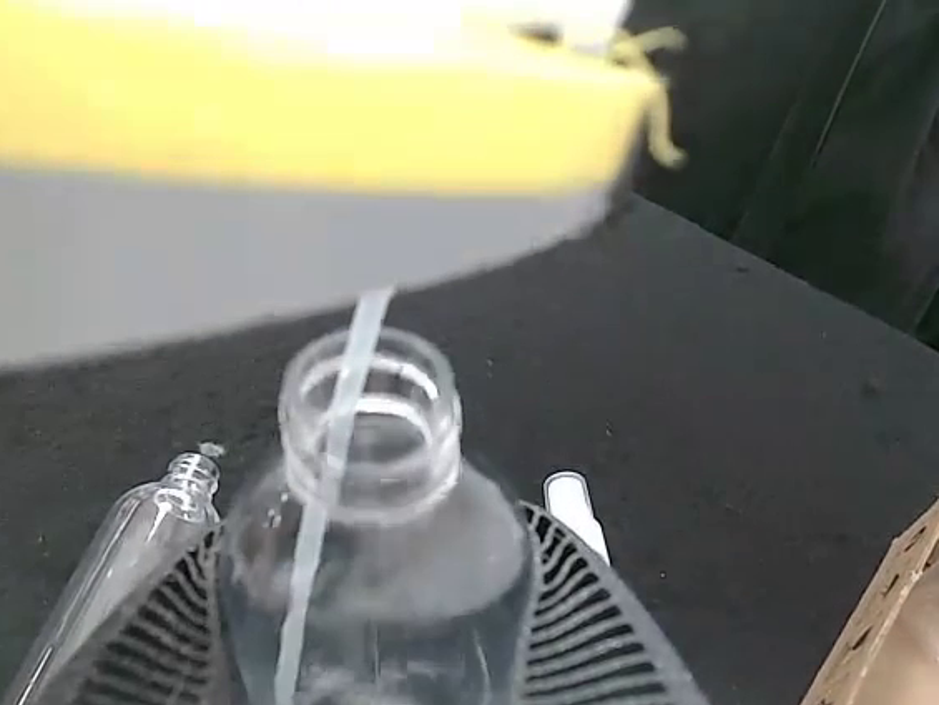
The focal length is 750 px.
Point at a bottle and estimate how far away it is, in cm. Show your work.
Location: (419, 602)
Edges: (223, 563), (534, 563)
Size in the image = 534 − 223 = 311 px
Actual size ≈ 4.4 cm
Distance = focal length × actual size ÷ size in the image = 750 × 4.4 ÷ 311 = 10.6 cm
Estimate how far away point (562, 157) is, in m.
0.097
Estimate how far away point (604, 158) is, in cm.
10.0
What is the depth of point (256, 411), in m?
0.332
